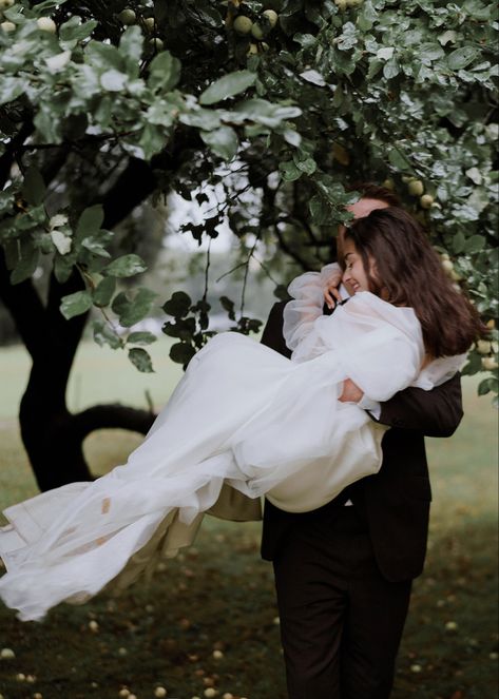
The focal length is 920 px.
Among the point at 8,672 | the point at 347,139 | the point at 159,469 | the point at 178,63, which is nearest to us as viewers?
the point at 178,63

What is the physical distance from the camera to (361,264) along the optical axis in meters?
2.78

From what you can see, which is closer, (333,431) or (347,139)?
(333,431)

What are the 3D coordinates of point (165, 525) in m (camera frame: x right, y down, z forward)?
(-0.25, 0.51, 2.70)

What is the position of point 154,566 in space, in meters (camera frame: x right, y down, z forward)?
(-0.31, 0.70, 2.99)

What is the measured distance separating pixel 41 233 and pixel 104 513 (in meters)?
0.79

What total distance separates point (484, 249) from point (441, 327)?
118cm

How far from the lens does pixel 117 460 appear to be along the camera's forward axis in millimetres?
11938

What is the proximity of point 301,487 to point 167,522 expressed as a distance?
41cm

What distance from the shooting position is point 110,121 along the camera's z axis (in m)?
2.02

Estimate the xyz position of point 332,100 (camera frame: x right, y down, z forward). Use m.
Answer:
(0.26, -0.79, 2.93)

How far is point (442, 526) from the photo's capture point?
9094 mm

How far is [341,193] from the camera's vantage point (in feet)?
9.12

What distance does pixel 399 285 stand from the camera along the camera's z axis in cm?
273

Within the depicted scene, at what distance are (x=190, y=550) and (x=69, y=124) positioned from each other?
6.07 meters

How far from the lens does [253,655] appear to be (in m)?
5.20

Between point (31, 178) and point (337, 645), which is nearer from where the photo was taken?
point (31, 178)

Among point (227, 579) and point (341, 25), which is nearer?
point (341, 25)

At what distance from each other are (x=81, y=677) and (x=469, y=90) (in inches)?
139

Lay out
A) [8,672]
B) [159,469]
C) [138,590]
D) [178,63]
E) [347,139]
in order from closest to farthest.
[178,63], [159,469], [347,139], [8,672], [138,590]

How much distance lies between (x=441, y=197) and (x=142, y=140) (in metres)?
1.83

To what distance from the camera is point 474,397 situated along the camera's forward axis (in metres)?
18.2

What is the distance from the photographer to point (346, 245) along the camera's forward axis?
2.86 meters
